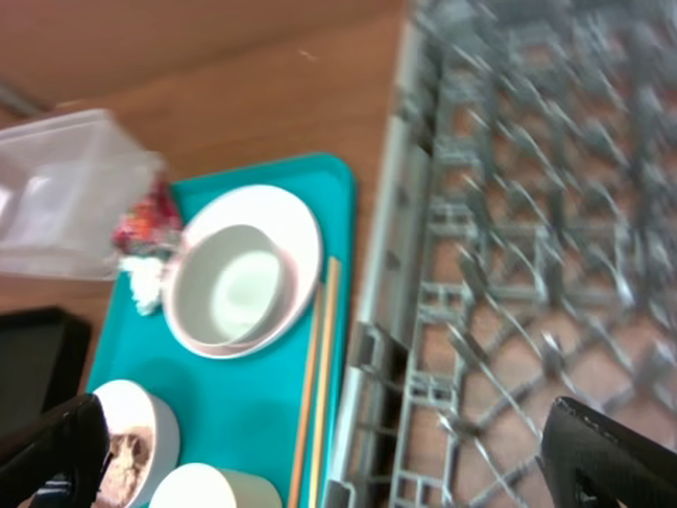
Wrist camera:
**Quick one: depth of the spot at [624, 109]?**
36.2 centimeters

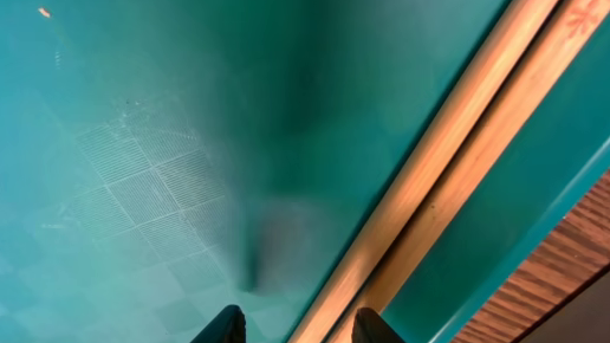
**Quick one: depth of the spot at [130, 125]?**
8.3 centimeters

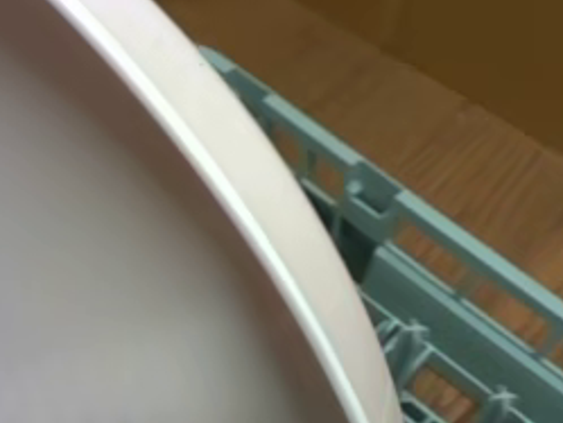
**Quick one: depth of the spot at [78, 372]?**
12.8 centimeters

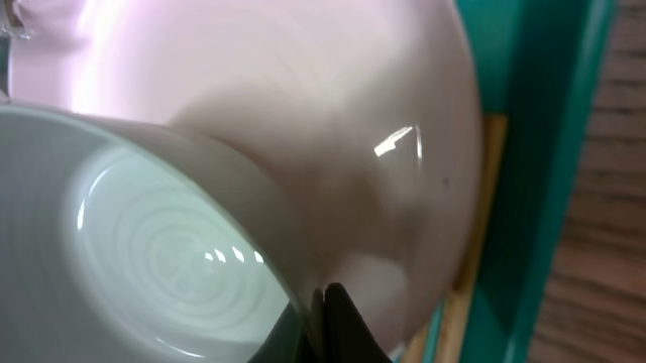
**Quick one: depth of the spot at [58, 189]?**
11.3 centimeters

